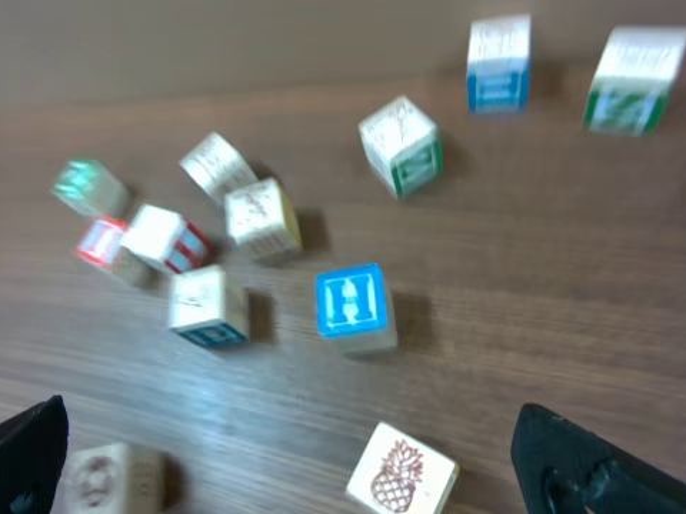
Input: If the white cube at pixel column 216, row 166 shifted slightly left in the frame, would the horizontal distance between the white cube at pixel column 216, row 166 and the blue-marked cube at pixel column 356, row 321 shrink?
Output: No.
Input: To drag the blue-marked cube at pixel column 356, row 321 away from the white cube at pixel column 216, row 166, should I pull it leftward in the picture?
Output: No.
